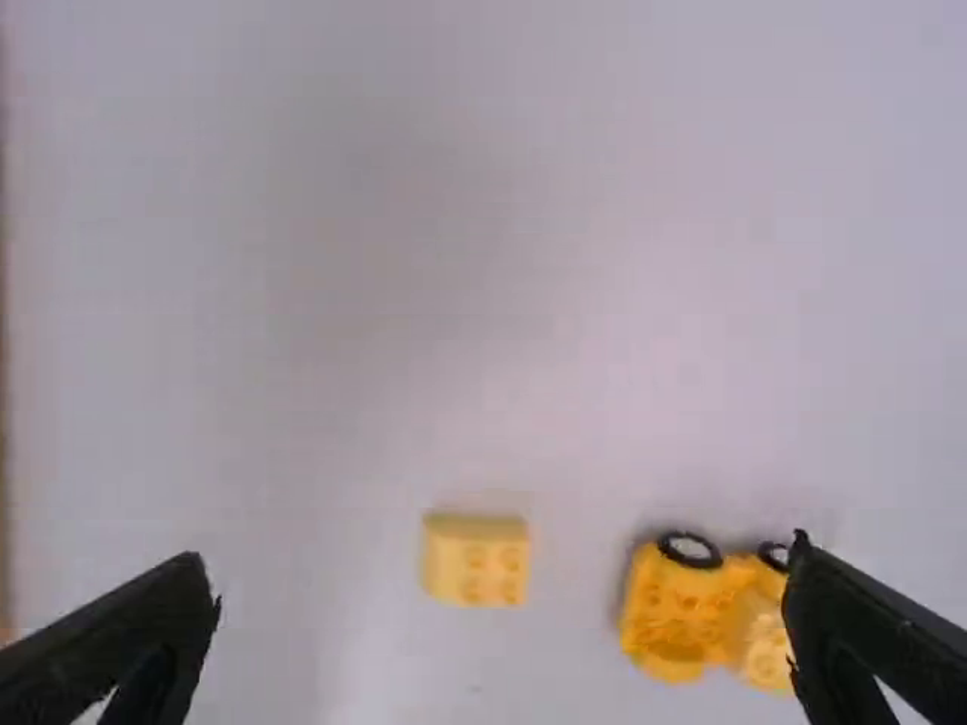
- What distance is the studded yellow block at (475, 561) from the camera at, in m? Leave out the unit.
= 0.254
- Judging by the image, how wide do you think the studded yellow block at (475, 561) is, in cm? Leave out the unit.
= 5.0
